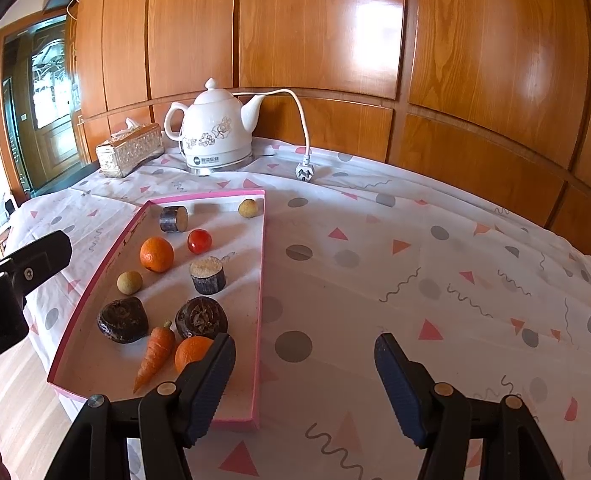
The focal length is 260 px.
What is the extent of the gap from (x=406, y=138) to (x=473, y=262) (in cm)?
27.6

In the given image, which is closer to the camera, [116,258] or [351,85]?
[116,258]

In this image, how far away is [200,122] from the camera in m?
0.448

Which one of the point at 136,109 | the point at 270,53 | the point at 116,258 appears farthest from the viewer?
the point at 136,109

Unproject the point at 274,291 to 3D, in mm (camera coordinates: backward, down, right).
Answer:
(-251, 50, -20)

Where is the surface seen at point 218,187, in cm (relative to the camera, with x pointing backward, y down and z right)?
(-43.7, -9.3, -13.4)

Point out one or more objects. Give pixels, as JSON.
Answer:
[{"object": "pink-rimmed shallow box", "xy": [255, 293]}]

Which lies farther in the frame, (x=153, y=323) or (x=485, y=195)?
(x=485, y=195)

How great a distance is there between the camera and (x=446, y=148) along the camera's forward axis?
0.420 metres

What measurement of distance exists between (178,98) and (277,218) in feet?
1.958

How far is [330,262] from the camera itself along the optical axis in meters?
0.291

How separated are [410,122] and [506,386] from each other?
0.458m

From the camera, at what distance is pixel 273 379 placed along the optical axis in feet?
0.584

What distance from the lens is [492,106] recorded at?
326 mm

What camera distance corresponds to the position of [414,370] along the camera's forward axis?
75 mm

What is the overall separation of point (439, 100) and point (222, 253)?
451 mm

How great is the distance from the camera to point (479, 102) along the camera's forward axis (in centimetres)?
33.6

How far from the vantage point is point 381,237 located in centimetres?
33.8
